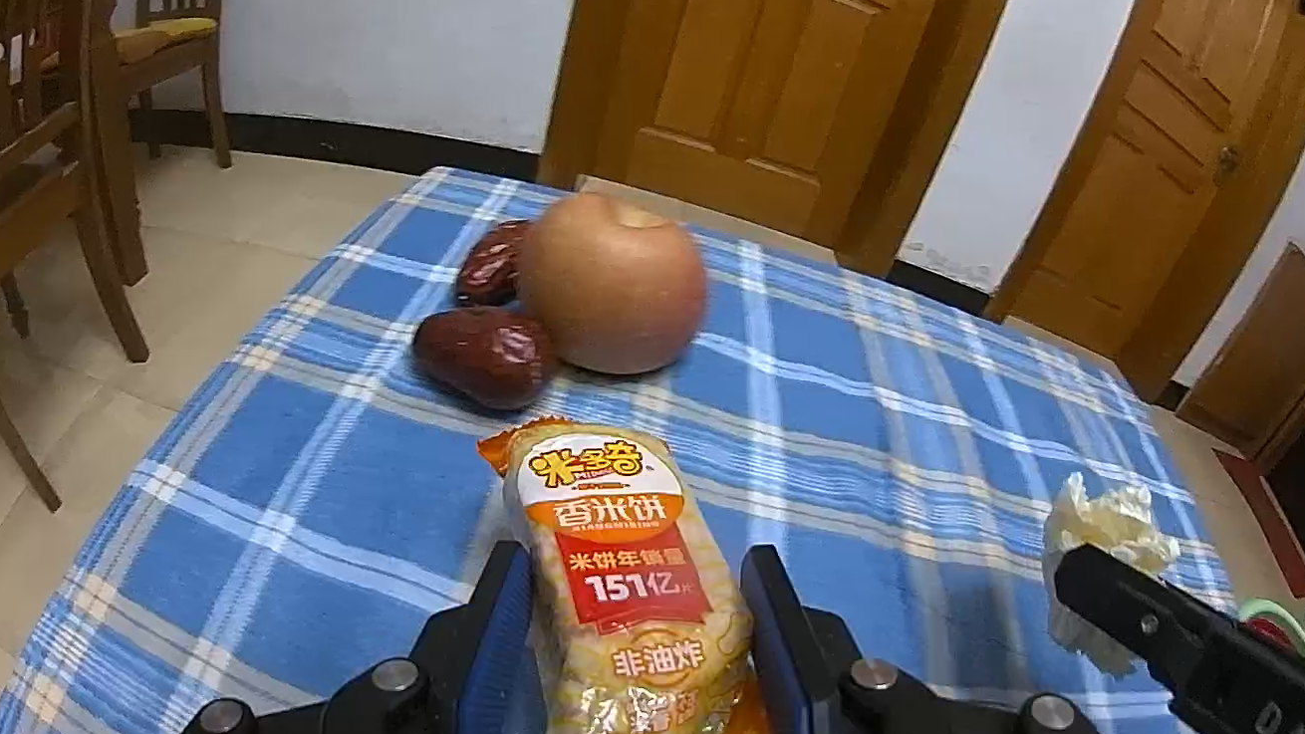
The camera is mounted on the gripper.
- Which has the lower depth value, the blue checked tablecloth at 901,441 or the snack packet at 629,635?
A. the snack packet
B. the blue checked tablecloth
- A
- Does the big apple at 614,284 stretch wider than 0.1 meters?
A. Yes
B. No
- B
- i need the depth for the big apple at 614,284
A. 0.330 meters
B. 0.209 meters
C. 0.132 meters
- B
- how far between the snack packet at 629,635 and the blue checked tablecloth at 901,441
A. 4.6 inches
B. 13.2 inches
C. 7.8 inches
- C
